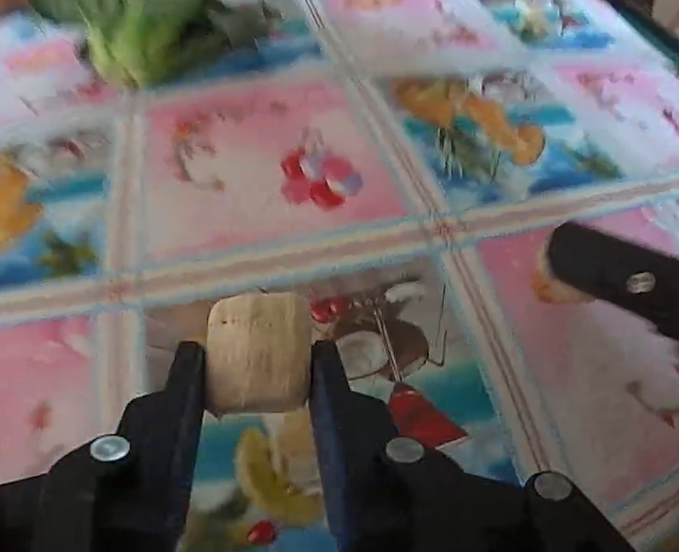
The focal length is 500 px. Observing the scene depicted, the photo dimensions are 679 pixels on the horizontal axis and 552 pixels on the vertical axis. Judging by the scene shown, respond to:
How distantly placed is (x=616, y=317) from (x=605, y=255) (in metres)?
0.09

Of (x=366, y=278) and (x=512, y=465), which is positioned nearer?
(x=512, y=465)

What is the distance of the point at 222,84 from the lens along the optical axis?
296mm

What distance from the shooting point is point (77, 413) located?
0.16 meters

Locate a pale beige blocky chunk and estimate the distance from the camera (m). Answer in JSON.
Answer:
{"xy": [258, 347], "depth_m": 0.108}

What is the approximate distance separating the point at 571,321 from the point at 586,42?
11.94 inches

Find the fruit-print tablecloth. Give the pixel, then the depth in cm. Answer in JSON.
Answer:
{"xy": [275, 153], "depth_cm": 25.4}

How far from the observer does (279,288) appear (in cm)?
20.1

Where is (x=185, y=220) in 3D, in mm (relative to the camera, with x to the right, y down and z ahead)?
(-72, -26, 223)

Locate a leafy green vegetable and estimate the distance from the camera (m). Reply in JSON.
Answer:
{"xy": [138, 18], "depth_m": 0.260}

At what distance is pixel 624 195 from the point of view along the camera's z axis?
0.805ft

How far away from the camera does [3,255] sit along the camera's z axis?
0.671 ft

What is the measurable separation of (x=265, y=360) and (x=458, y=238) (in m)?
0.14

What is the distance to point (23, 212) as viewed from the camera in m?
0.22

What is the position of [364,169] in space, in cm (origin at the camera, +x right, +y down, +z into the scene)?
(1.4, -5.4, 24.8)

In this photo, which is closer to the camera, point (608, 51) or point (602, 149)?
point (602, 149)

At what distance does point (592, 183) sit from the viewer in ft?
0.82

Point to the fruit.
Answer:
(548,279)

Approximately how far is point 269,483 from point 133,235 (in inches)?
5.17

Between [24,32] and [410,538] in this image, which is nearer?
[410,538]

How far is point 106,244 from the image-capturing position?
0.21 meters
